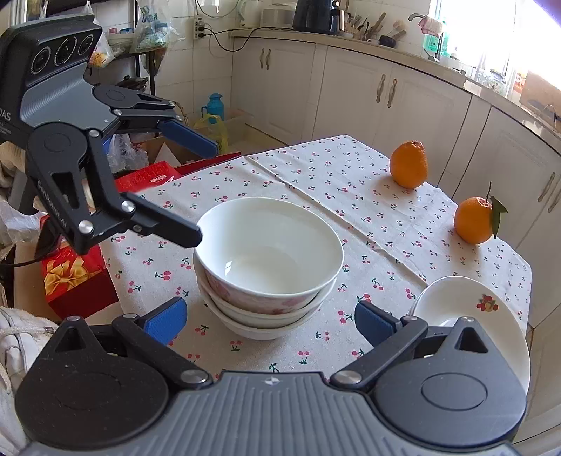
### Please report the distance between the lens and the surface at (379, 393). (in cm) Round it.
5 cm

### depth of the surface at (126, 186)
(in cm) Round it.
62 cm

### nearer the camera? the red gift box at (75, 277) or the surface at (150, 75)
the red gift box at (75, 277)

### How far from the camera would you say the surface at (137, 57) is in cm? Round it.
115 cm

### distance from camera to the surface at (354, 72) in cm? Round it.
101 cm

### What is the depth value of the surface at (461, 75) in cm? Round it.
62 cm

